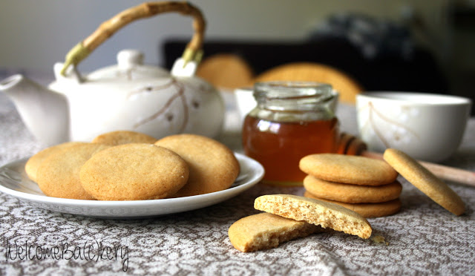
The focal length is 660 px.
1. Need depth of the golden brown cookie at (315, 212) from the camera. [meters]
Roughly 0.365 m.
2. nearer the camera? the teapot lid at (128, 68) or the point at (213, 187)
The point at (213, 187).
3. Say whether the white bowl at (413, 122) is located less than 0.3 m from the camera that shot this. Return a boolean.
False
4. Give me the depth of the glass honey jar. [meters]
Roughly 0.457 m.
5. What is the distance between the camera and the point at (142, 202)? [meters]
Roughly 0.365 m.
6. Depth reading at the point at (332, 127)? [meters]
Roughly 0.473 m.
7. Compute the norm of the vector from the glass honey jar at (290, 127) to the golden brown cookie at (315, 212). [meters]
Roughly 0.104 m.
